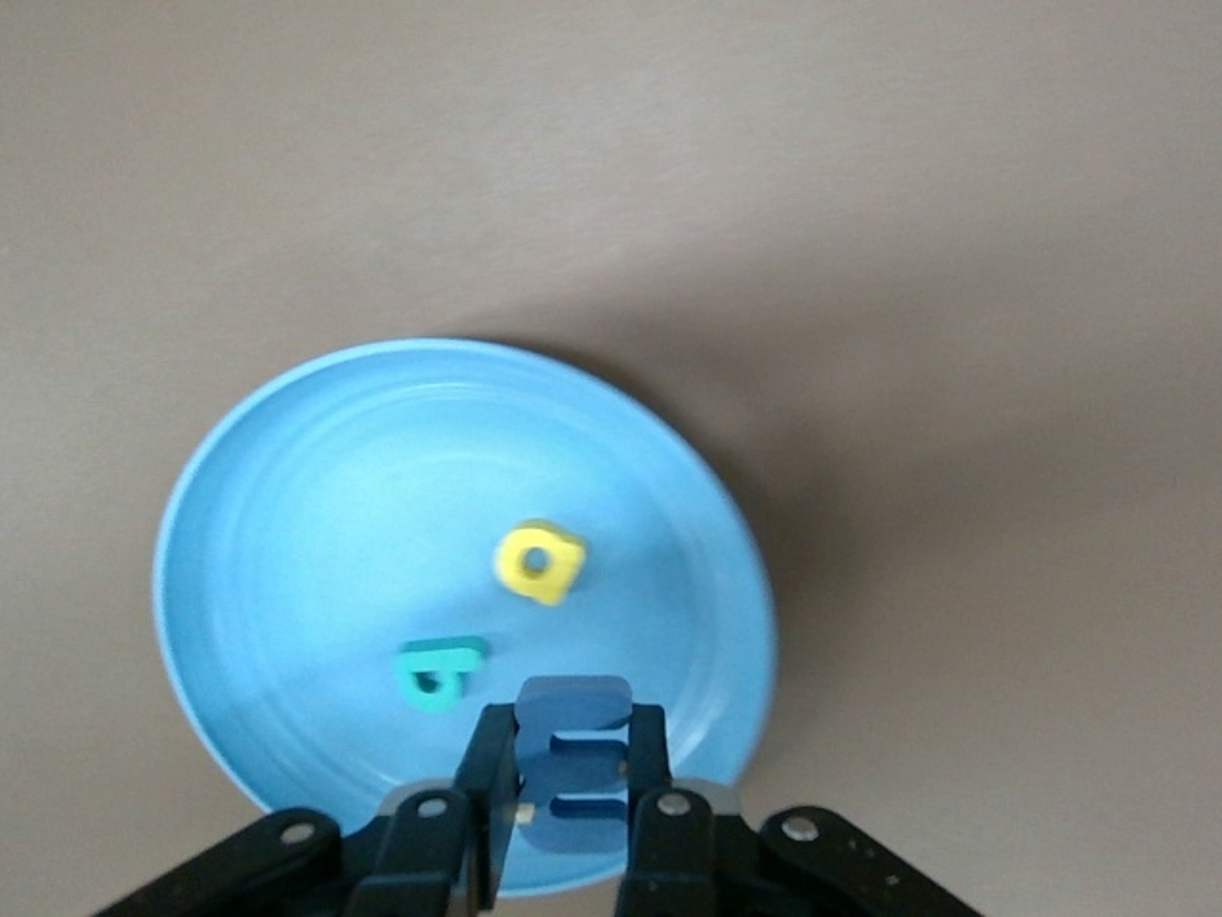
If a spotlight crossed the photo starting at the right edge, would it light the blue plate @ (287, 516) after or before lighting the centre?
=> after
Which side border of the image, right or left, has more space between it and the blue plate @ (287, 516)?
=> right
